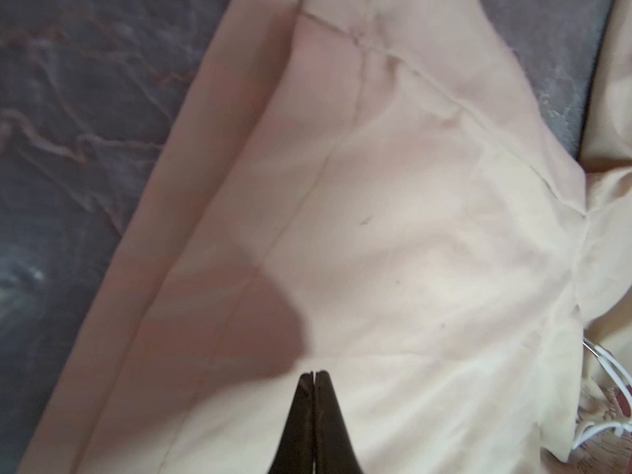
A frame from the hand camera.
<question>Please report the distance between the lens and the spot at pixel (136, 326).</question>
<answer>approximately 7 cm</answer>
<question>I need to know: is the spot at pixel (625, 275) over 43 cm from the camera? True or false?</question>
<answer>false</answer>
<question>distance from the spot at pixel (548, 378) to the spot at pixel (625, 275)?</question>
<answer>approximately 10 cm</answer>
